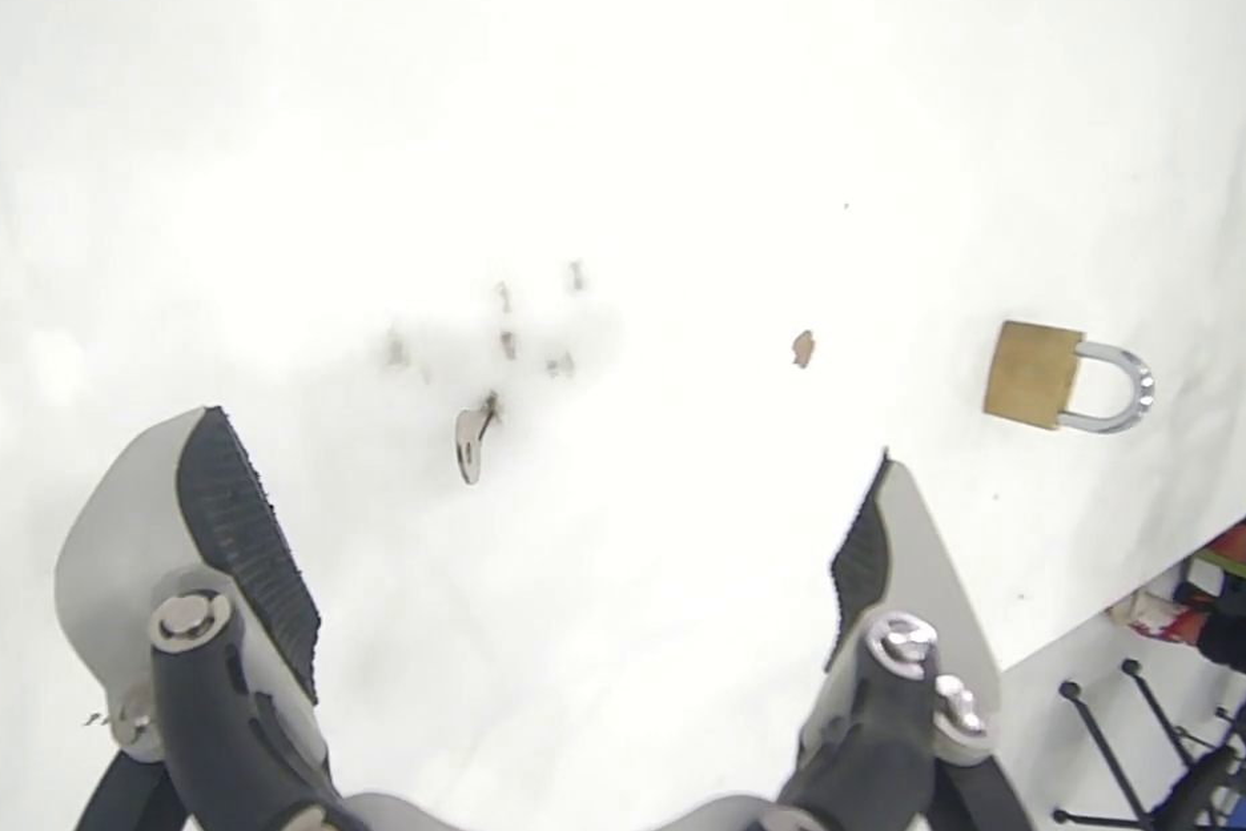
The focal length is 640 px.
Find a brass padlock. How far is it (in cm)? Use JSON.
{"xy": [1036, 361], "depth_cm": 27.7}
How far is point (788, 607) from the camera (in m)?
0.282
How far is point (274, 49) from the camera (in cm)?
14.0
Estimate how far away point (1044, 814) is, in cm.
232.0
